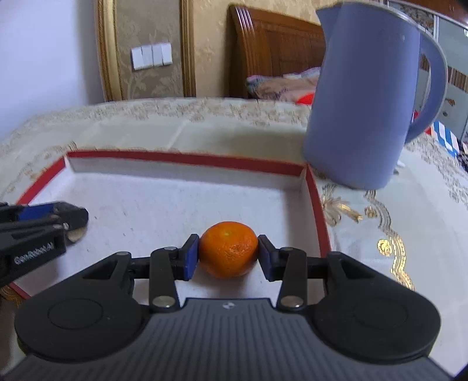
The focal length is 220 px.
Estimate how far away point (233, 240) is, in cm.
12.5
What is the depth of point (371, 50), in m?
0.165
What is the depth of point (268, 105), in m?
0.471
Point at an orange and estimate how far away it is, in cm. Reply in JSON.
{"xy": [229, 253], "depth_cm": 12.0}
